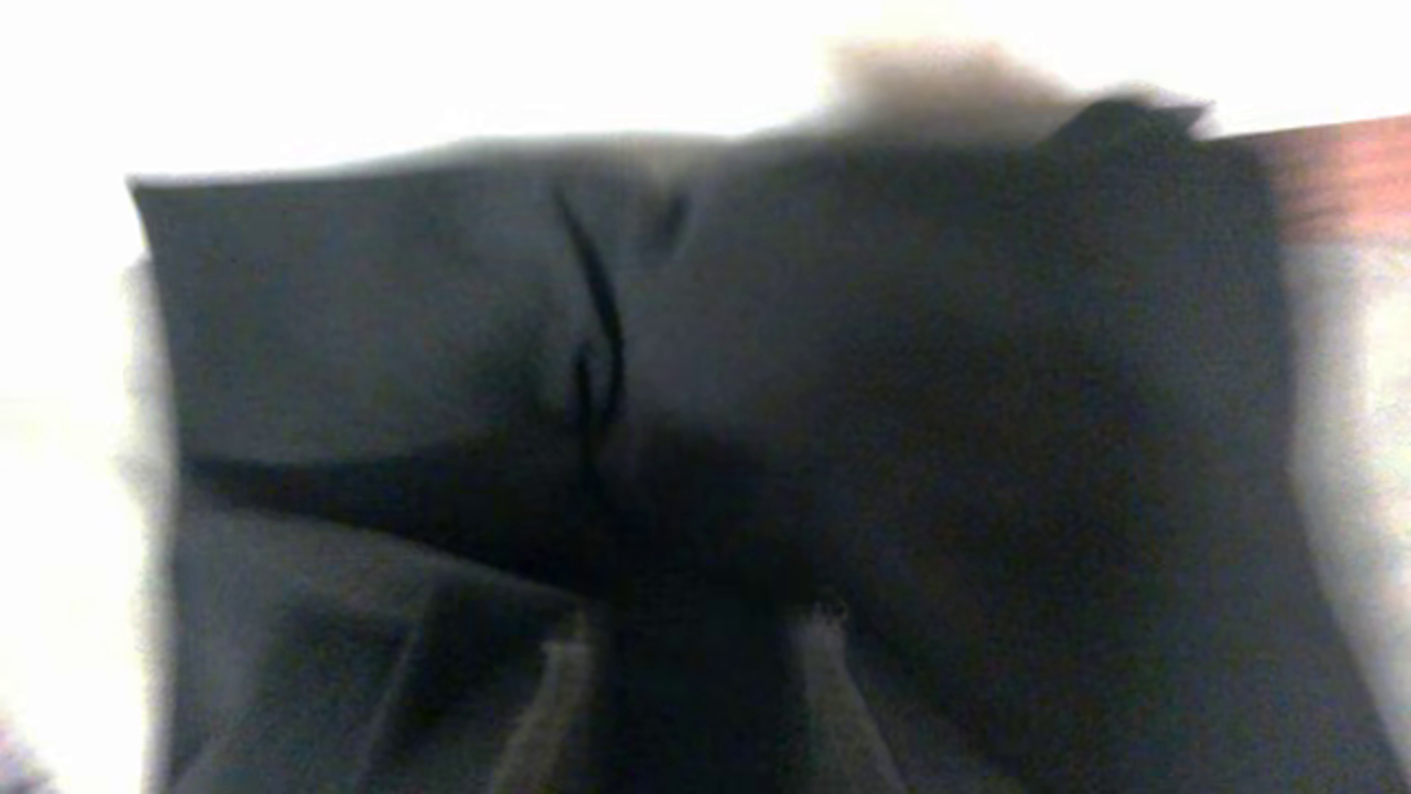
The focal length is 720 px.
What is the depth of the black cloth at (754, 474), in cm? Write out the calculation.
True span ≈ 30.5 cm
Edge pixels: (181, 507), (1288, 444)
Span in pixels = √((1288 − 181)² + (507 − 444)²) = 1109 px
Depth = focal length × true span ÷ span in pixels = 720 × 30.5 ÷ 1109 = 19.8 cm
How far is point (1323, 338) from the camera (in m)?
0.203
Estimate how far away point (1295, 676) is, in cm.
17.3
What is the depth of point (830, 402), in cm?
19.7
